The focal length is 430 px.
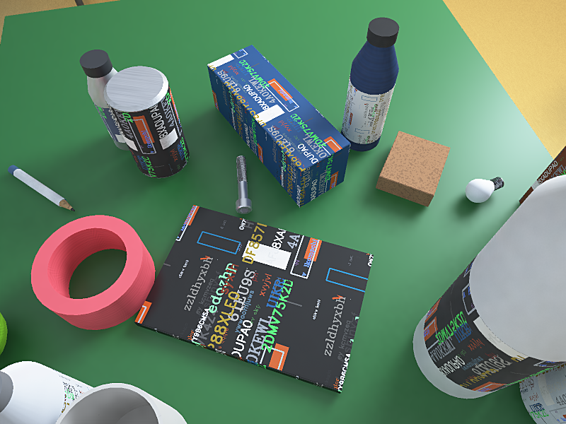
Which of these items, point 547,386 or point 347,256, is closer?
point 547,386

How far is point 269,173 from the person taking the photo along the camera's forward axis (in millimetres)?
538

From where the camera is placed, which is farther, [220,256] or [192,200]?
[192,200]

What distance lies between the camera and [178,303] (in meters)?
0.441

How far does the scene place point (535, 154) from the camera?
55.0 centimetres

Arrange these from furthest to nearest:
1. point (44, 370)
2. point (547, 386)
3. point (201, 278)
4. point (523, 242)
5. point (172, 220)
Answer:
point (172, 220), point (201, 278), point (547, 386), point (44, 370), point (523, 242)

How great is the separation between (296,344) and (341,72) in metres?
0.399

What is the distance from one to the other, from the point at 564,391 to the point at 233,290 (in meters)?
0.297

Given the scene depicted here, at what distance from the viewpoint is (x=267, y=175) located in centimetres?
53.6

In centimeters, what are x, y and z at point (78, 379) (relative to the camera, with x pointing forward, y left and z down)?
(41.4, 19.5, 16.0)

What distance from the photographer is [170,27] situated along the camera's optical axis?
2.254ft

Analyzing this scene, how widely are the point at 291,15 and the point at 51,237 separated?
499 millimetres

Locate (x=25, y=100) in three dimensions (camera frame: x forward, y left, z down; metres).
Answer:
(0.606, 0.359, -0.156)

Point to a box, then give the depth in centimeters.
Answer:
(279,124), 48.3 centimeters

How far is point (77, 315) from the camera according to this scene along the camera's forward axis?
1.307ft

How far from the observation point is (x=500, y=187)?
0.507 meters

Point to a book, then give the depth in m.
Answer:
(260,296), 0.444 m

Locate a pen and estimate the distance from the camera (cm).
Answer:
(39,187), 51.6 cm

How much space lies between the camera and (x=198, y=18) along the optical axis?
699mm

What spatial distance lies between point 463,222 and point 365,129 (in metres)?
0.157

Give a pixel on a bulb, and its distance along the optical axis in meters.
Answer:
[482,189], 0.491 meters
